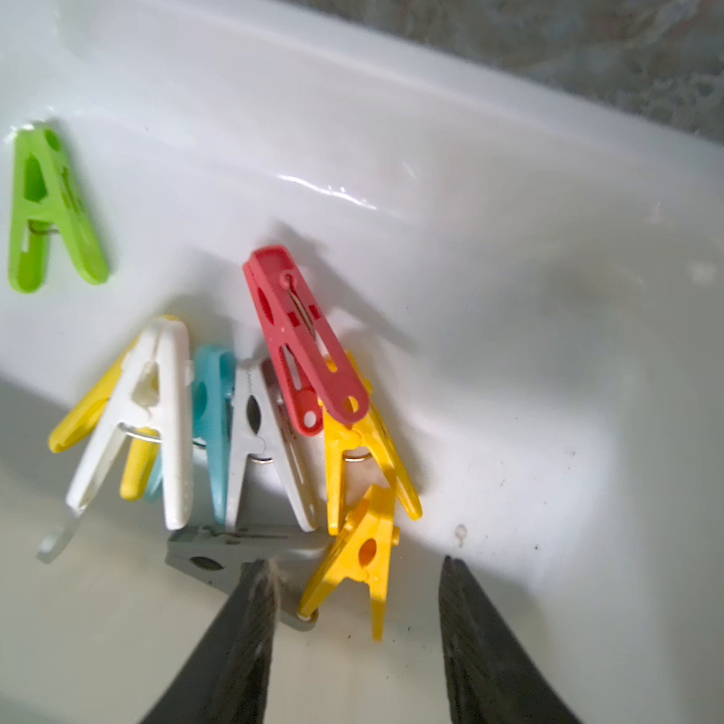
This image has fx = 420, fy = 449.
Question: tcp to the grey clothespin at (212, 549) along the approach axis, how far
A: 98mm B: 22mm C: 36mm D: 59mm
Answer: C

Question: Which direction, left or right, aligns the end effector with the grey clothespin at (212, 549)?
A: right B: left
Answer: B

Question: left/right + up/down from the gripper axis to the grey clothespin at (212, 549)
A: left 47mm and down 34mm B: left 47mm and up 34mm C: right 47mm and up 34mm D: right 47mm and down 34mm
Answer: A

